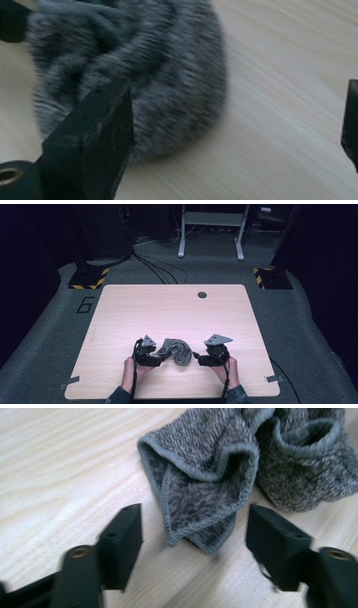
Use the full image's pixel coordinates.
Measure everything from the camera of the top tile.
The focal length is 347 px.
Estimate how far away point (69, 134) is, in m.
0.069
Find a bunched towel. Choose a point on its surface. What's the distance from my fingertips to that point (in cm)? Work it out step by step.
Where the fingertips would meet: at (236, 105), depth ~ 11.2 cm
Bunched towel: at (129, 70), depth ~ 16.8 cm
Ahead = object depth - fingertip depth = 16.8 - 11.2 = 5.6 cm
Right of the fingertips ~ -4.7 cm
Down from the fingertips ~ -1.3 cm
Total distance = sqrt(ahead**2 + right**2 + down**2) = sqrt(5.6**2 + (-4.7)**2 + (-1.3)**2) = 7.4 cm
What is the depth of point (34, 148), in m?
0.180
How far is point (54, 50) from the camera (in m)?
0.172
